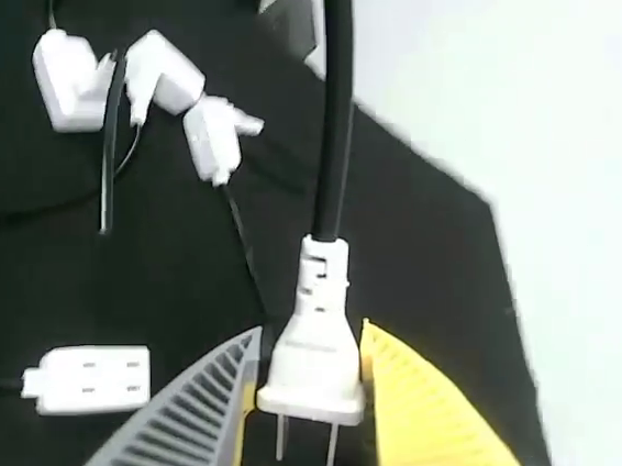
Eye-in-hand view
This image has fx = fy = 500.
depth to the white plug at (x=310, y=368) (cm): 11.2
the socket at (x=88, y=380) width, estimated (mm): 33
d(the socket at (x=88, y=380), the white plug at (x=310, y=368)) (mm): 180
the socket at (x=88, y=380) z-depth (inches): 9.8
